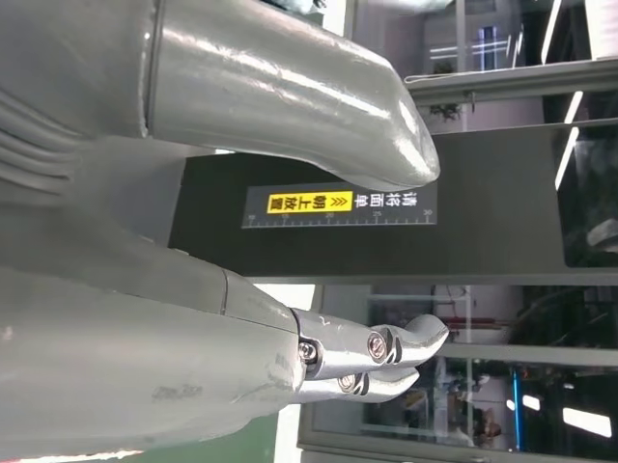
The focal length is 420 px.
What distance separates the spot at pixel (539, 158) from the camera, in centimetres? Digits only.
32.0
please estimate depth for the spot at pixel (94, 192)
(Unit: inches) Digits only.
13.6
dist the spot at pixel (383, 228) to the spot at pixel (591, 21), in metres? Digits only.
2.594
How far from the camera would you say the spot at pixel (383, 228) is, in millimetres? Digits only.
348
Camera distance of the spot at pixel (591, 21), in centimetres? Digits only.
214.0
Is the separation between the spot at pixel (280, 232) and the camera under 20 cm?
Nope.
